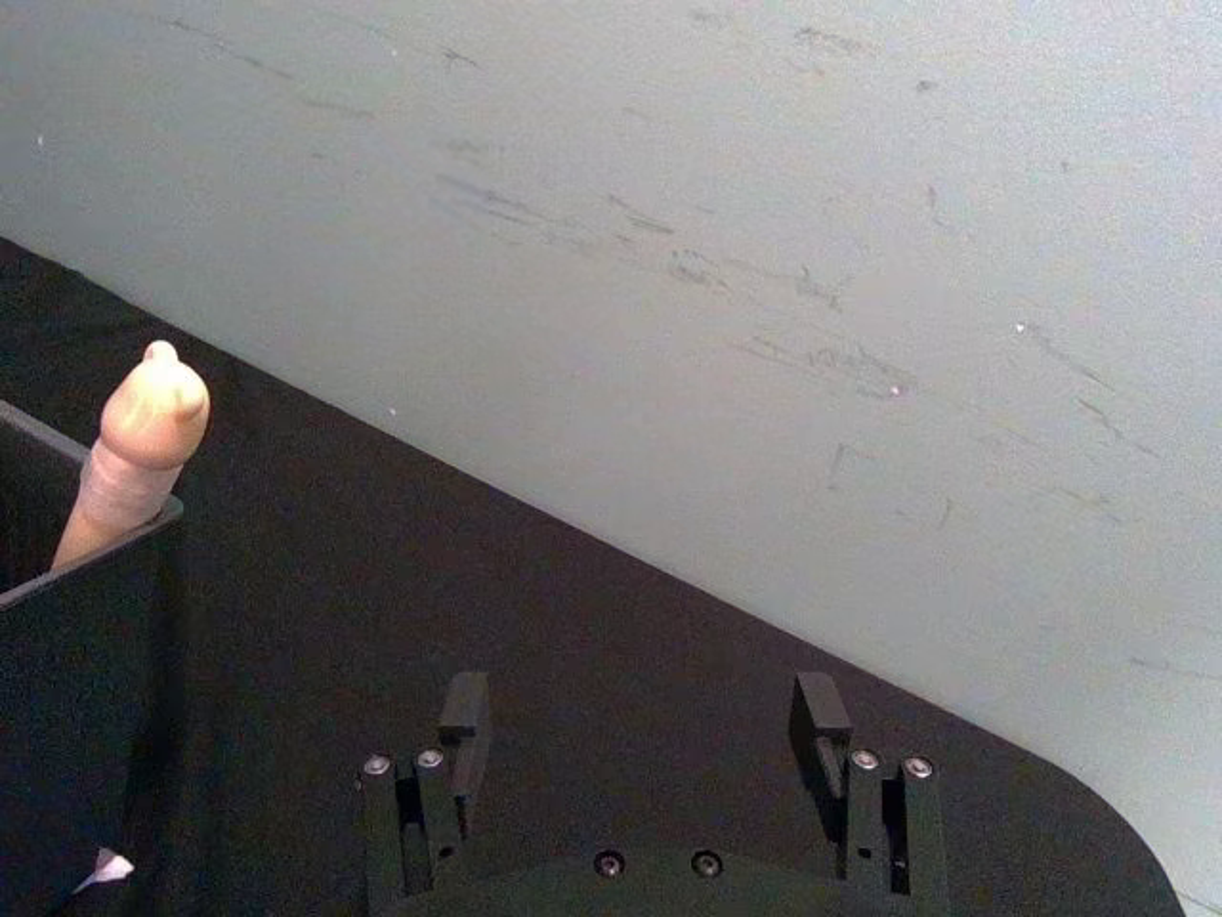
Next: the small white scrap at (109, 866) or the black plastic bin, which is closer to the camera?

Pretty sure it's the black plastic bin.

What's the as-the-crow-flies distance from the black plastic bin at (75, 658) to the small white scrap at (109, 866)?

Around 11.6 cm, point to point.

